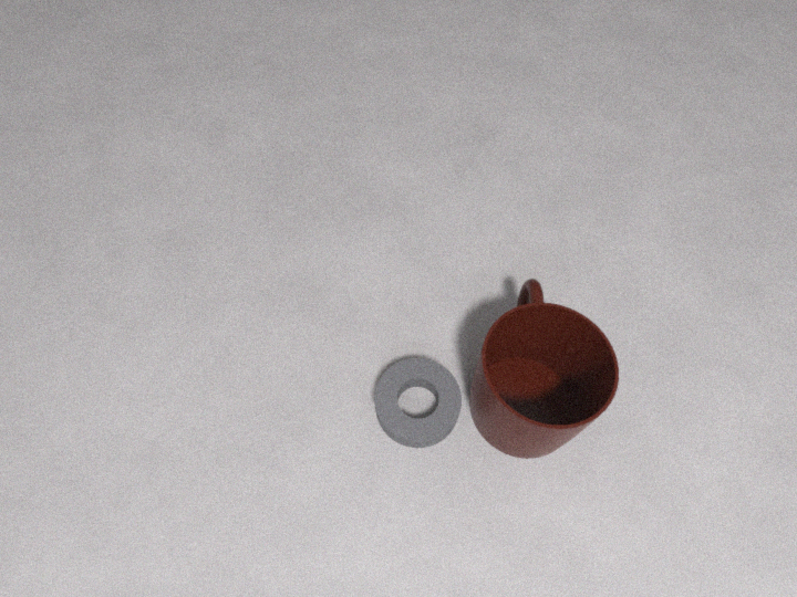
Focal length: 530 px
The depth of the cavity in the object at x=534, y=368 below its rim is 8.7 centimeters.
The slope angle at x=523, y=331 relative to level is 89°.
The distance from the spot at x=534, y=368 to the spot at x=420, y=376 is 9.6 centimeters.
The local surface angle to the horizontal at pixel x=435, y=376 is 1°.
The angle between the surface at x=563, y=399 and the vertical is 89°.
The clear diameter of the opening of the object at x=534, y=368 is 8.4 centimeters.
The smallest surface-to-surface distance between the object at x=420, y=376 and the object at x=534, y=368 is 0.7 centimeters.
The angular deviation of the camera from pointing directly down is 29°.
